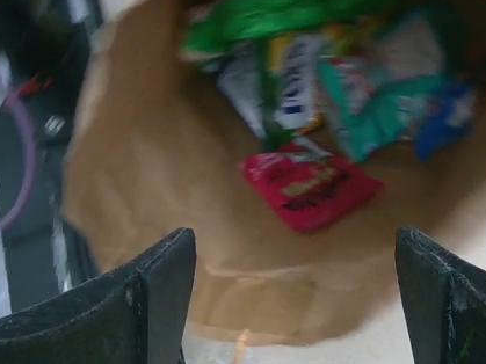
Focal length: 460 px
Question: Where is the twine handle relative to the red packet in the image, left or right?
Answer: Left.

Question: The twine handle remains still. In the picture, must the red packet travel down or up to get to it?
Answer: Down.

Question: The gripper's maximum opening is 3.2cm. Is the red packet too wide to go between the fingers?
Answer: Yes.

